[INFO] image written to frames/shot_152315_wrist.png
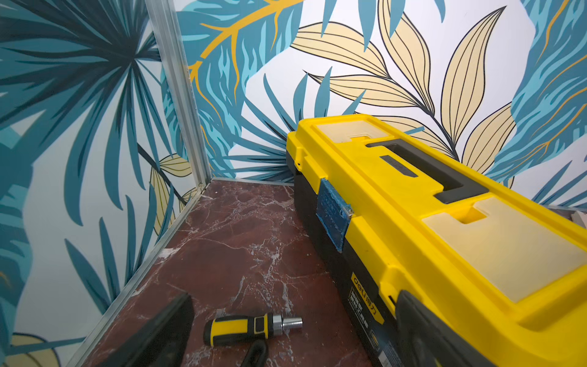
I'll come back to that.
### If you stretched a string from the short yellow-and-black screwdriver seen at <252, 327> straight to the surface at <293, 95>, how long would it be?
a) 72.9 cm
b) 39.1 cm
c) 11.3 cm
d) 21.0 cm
b

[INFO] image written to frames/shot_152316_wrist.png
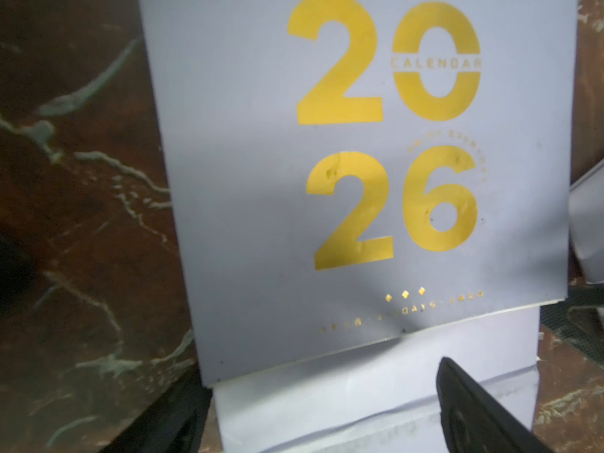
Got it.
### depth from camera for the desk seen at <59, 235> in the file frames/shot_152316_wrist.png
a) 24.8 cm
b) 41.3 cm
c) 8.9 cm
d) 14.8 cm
c

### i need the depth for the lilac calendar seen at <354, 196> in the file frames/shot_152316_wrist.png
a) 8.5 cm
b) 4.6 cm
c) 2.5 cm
a

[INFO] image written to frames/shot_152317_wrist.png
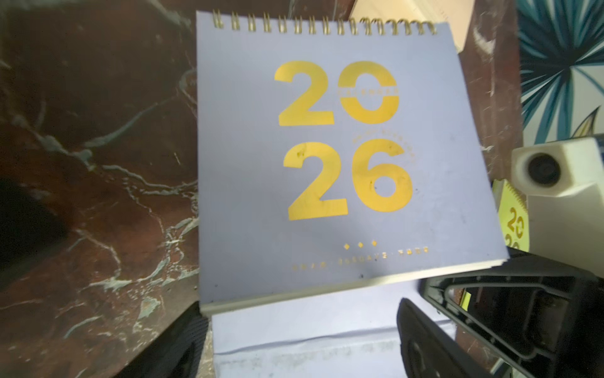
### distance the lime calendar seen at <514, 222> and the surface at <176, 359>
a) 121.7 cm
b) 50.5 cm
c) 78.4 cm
b

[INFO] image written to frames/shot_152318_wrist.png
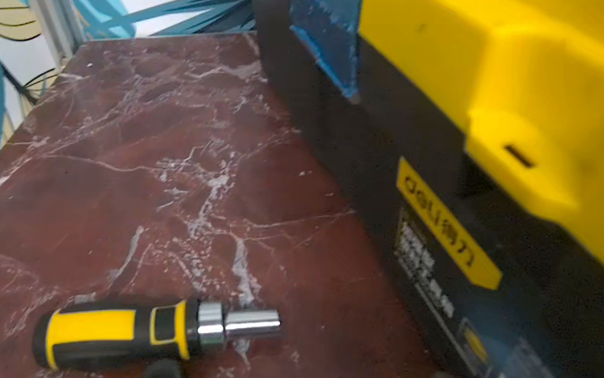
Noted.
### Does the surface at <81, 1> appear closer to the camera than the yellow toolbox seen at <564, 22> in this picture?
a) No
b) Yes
a

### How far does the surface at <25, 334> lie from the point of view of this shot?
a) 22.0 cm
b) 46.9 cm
a

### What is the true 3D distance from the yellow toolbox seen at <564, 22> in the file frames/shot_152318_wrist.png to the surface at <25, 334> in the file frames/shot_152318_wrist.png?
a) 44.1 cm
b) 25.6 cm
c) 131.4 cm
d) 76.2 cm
b

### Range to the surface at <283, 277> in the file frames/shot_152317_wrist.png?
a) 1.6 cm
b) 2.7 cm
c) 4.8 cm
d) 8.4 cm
d

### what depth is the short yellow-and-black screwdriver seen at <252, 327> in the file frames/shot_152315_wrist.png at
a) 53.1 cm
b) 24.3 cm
b

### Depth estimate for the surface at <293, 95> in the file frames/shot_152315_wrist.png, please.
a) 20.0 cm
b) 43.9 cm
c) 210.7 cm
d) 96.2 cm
b

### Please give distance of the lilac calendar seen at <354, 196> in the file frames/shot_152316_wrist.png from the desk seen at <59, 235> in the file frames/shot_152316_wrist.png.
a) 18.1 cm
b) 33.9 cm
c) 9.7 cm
c

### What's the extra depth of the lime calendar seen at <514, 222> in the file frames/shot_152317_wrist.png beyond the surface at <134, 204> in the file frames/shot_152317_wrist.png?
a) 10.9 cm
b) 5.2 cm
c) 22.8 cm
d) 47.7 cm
c

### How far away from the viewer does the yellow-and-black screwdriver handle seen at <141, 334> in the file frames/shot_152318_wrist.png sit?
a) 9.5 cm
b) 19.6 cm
b

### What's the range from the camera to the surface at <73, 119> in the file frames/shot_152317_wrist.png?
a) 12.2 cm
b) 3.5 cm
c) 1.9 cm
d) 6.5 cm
a

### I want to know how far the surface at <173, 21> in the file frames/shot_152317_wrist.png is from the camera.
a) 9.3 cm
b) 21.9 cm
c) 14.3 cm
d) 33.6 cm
c

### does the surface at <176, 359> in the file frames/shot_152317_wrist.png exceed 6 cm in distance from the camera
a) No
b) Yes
b

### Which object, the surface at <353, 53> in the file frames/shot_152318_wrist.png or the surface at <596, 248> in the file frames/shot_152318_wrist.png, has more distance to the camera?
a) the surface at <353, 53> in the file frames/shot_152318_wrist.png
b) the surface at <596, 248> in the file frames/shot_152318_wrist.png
a

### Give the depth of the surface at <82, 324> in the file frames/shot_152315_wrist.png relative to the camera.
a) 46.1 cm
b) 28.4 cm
b

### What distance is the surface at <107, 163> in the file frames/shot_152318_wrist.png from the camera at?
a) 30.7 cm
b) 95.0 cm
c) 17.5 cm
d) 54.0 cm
a

